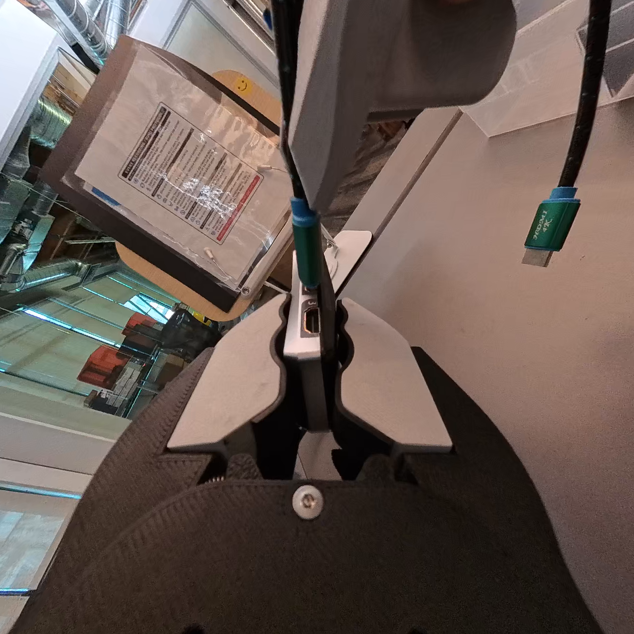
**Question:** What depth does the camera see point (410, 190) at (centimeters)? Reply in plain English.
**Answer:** The camera is separated from point (410, 190) by 45.4 cm.

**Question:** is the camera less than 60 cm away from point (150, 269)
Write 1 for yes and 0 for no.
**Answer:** 1

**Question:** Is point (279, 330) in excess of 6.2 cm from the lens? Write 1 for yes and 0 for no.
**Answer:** 1

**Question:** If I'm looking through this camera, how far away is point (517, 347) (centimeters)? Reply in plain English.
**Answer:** The range from the camera to point (517, 347) is 20.3 cm.

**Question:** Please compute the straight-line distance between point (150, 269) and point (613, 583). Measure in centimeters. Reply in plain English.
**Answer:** Taking depth into account, point (150, 269) and point (613, 583) are 54.4 cm apart.

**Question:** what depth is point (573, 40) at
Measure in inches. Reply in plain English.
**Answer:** Measured from the camera, point (573, 40) is 8.3 in away.

